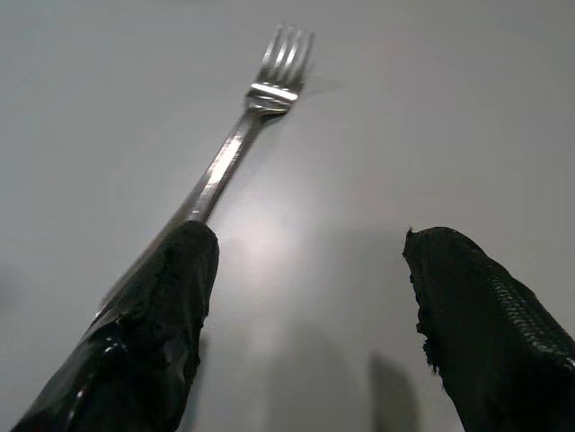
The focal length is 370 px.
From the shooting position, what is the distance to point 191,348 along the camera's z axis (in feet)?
0.251

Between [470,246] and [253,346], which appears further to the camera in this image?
[253,346]

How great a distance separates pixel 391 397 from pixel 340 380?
0.017 m

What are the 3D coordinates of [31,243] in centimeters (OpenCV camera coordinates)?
(-8.8, 1.1, 12.3)

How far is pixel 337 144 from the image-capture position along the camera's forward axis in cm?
17.5

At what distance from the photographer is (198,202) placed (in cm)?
14.3

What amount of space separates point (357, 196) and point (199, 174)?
6.7 cm

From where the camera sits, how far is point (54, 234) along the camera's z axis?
126mm

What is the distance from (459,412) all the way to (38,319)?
119mm

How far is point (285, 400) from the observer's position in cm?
11.2

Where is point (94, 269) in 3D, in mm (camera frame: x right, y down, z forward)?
(-65, 19, 121)

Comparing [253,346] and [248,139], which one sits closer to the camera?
[253,346]

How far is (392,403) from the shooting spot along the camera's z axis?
11.5 centimetres

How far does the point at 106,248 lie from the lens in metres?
0.126

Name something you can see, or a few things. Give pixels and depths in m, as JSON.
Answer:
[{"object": "fork", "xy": [247, 126], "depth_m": 0.171}]

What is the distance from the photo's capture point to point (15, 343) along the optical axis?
0.350 feet

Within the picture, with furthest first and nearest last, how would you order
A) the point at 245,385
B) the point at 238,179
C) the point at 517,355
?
the point at 238,179
the point at 245,385
the point at 517,355
